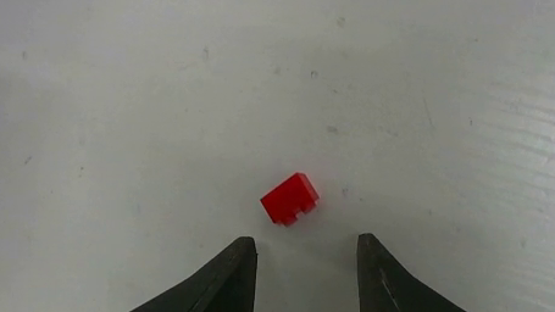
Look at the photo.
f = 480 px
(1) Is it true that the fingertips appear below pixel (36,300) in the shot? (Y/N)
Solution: N
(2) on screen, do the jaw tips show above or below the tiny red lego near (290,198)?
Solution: below
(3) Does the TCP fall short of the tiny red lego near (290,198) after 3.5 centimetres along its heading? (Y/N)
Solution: N
